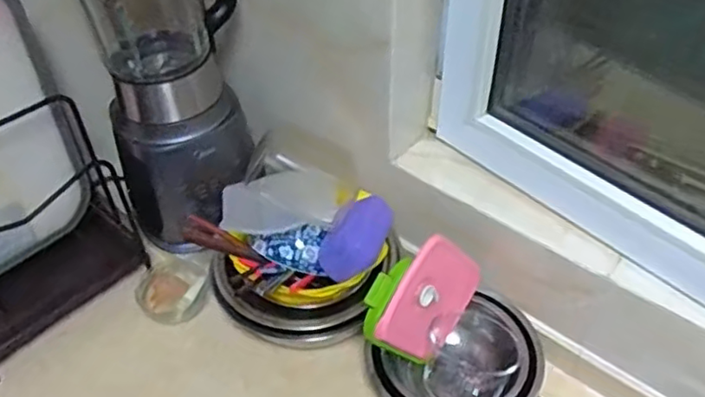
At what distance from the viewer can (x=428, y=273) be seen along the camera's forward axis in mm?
759

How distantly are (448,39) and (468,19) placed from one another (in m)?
0.04

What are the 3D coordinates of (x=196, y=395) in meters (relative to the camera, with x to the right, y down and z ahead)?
(-0.214, 0.270, 0.859)

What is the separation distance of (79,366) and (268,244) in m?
0.32

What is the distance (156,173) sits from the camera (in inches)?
35.86

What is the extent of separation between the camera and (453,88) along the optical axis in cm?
83.9

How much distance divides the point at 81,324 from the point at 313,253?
0.37m

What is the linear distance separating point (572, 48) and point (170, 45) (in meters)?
0.60

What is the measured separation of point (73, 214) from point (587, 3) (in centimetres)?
111.7

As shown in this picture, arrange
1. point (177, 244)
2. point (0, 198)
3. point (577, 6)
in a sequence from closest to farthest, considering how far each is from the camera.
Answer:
point (0, 198)
point (177, 244)
point (577, 6)

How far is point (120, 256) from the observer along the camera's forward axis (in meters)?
0.95

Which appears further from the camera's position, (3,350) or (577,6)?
(577,6)

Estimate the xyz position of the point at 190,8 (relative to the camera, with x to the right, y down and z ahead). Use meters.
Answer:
(-0.212, -0.249, 0.823)

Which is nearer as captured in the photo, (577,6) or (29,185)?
(29,185)

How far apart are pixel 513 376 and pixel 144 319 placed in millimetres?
525

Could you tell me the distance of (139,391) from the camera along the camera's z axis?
86.3cm

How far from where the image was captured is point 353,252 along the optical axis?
0.81m

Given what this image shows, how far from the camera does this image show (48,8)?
3.326ft

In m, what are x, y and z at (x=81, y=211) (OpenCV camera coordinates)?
(-0.408, 0.019, 0.946)

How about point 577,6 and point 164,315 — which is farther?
point 577,6

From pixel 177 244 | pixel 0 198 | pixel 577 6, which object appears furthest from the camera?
pixel 577 6

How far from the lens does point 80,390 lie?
855 mm

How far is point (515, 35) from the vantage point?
765 mm
